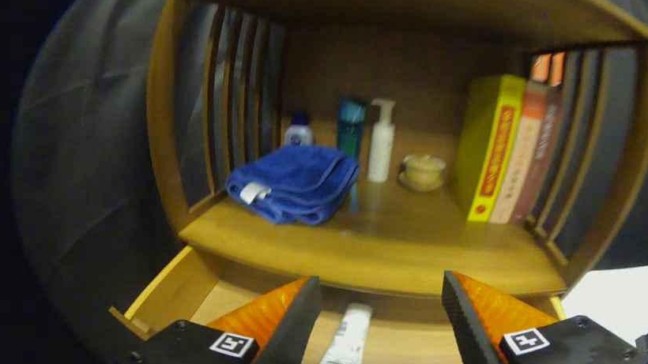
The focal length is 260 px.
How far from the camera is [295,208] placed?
377mm

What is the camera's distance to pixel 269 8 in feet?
1.200

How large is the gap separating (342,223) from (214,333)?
1.087ft

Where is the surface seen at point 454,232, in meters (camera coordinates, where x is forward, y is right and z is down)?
(0.369, 0.205, 0.096)

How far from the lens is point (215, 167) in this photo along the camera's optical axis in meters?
0.425

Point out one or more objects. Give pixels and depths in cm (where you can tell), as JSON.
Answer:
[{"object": "folded blue towel", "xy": [294, 184], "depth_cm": 39.7}, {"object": "small jar", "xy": [423, 170], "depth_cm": 49.6}, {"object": "tube", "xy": [345, 345], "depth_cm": 27.8}, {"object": "drawer", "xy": [171, 290]}]

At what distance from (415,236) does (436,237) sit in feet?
0.111

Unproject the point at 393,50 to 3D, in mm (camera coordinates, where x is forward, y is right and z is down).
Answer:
(484, 137, -331)

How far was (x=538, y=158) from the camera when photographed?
31.9cm

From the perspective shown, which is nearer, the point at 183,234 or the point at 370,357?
the point at 370,357

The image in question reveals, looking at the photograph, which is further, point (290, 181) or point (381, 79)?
point (381, 79)

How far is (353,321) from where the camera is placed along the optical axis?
31.5 centimetres

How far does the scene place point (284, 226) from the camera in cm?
38.9

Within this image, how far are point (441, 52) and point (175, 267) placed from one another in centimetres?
66.7

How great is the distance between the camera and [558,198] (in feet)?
0.989

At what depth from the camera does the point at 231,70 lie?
38.4 centimetres

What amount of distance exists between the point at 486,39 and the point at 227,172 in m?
0.596
